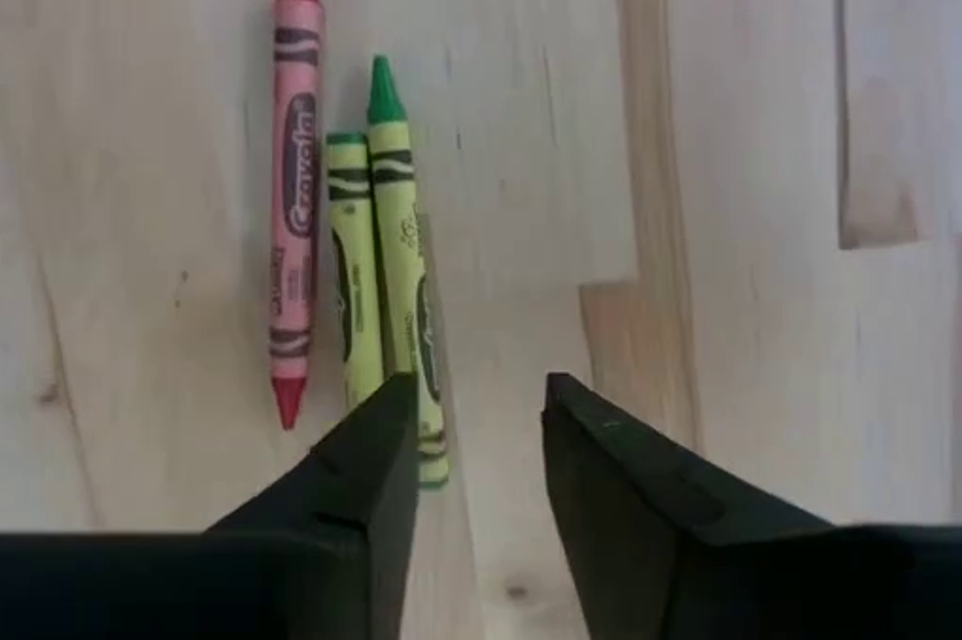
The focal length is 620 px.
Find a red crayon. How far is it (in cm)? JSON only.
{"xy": [297, 4], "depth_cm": 12.0}
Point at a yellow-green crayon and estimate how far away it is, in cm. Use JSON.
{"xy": [411, 318], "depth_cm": 13.2}
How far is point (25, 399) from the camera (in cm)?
14.2
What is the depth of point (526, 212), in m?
0.132
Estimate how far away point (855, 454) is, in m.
0.140
